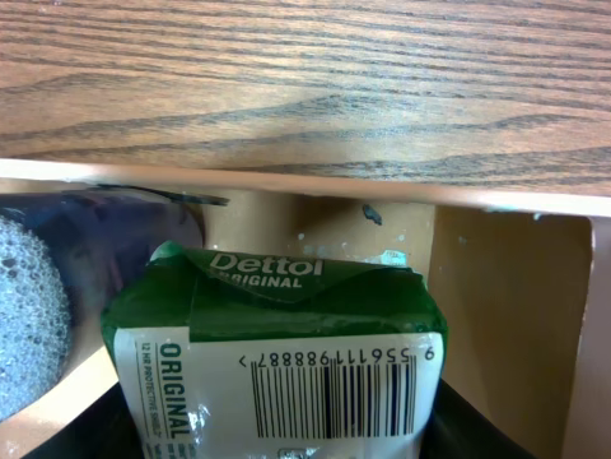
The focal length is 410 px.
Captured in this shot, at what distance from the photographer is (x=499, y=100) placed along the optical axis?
0.157 m

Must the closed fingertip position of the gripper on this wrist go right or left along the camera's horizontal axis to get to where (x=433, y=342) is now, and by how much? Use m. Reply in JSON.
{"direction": "right", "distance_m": 0.026}

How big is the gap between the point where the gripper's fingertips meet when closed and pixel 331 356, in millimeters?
35

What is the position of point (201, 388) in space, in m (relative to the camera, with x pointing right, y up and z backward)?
(-0.017, -0.026, -0.066)

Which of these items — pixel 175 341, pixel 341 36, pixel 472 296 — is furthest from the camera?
pixel 341 36

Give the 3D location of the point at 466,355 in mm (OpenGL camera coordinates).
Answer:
(46, -36, -122)

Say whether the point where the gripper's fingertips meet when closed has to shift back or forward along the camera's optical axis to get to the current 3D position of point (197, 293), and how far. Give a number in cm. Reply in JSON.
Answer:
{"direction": "back", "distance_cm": 2.3}

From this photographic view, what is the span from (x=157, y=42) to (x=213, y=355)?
0.136m

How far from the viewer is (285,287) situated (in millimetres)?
74

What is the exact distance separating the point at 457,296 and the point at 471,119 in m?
0.068

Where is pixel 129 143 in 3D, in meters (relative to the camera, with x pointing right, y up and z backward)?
(-0.070, 0.034, -0.160)

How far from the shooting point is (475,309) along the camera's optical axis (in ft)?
0.390

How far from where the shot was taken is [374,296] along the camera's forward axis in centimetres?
7.2

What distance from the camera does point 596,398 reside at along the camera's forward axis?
0.069 metres

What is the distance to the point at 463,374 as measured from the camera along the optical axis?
12.2 cm

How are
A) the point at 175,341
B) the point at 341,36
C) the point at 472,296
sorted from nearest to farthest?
the point at 175,341 < the point at 472,296 < the point at 341,36

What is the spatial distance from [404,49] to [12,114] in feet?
0.514

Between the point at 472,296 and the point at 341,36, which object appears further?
the point at 341,36

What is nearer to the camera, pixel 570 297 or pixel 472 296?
pixel 570 297

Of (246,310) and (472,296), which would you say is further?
(472,296)

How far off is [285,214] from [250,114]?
4.1 centimetres

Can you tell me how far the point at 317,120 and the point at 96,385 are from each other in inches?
5.68

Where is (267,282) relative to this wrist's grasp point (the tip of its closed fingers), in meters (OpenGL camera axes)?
(-0.001, 0.025, 0.019)

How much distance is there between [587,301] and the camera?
7.1cm

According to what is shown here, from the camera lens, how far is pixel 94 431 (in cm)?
6.0

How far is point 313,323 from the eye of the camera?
0.215 ft

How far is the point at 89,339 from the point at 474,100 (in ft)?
0.487
